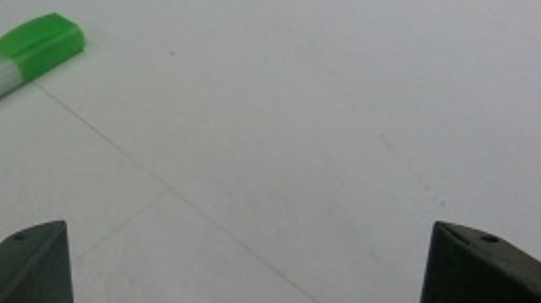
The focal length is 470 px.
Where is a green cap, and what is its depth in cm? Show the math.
Position in the image: (44, 42)
Opposite edges: (25, 22), (51, 65)
Apparent span = √((51 - 25)² + (65 - 22)²) = 50 px
Physical span ≈ 2.5 cm
Distance = focal length × physical span / apparent span = 470 × 2.5 / 50 = 23.5 cm
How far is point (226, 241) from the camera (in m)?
0.174
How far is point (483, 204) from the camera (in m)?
0.188
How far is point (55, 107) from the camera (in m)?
0.213
